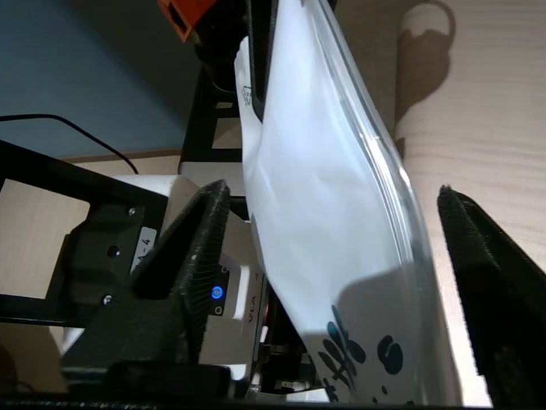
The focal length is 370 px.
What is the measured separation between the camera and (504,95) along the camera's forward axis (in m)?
0.304

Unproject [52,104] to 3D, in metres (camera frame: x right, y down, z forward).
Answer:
(-0.669, -0.307, 1.175)

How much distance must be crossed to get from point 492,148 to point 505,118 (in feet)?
0.103

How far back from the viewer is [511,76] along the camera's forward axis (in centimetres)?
30.7

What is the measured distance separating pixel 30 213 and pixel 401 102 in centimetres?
168.9

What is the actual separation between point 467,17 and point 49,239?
1.622 meters

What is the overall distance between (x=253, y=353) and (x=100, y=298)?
0.259 m

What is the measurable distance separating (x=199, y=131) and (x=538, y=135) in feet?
1.455

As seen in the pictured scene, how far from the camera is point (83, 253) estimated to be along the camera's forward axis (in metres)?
0.247

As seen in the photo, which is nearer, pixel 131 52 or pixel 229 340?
pixel 229 340

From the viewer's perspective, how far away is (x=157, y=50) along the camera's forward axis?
94.8 cm

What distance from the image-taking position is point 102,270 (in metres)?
0.241

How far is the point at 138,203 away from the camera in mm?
256

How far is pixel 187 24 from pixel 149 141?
0.978 meters

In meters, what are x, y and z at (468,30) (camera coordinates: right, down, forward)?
(0.190, -0.169, 0.338)

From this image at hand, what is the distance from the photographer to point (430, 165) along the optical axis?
30.5cm

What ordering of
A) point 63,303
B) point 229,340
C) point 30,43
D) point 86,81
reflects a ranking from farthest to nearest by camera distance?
point 86,81 > point 30,43 > point 229,340 > point 63,303

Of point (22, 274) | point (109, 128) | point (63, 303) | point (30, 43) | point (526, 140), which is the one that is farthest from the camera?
point (22, 274)

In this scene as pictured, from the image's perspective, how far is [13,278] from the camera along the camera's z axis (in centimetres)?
154.8

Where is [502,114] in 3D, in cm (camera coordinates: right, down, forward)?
(19.8, -7.8, 29.9)

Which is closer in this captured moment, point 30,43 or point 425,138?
point 425,138

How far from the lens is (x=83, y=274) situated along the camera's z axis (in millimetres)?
243

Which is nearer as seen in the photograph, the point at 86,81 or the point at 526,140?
the point at 526,140
